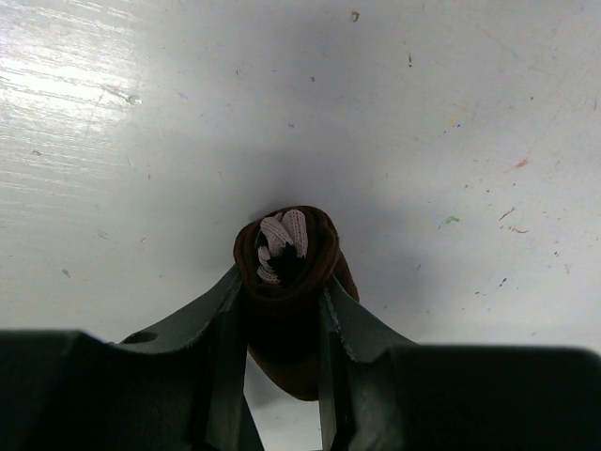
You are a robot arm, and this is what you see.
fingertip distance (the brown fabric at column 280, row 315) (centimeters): 3
